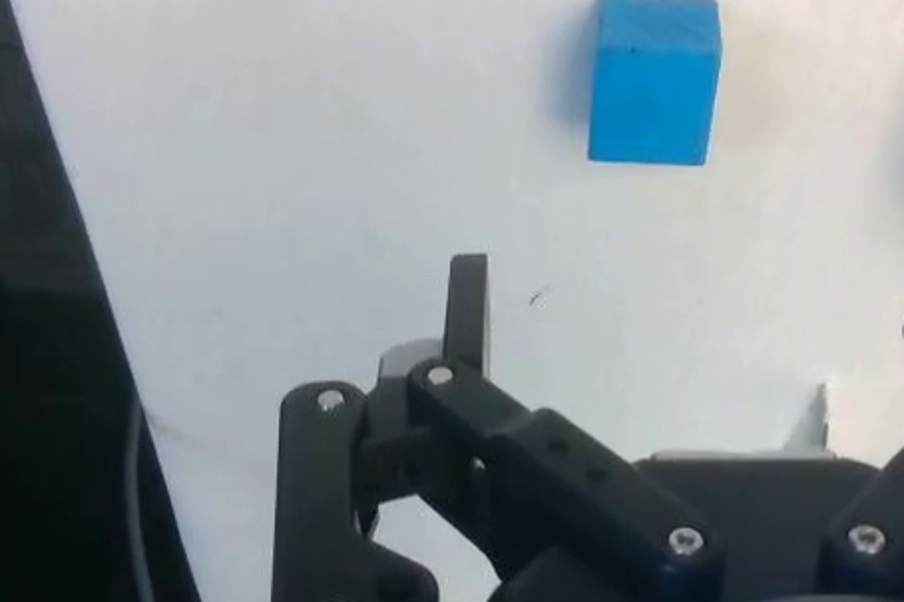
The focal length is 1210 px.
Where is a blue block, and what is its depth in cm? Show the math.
Position in the image: (656, 72)
Opposite edges: (594, 76), (715, 83)
Size in pixels = √((715 − 594)² + (83 − 76)²) = 121 px
True size ≈ 4.7 cm
Distance from the camera = focal length × true size / size in pixels = 1210 × 4.7 / 121 = 47.0 cm
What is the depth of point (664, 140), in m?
0.493
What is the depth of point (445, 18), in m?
0.518
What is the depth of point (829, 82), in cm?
52.5
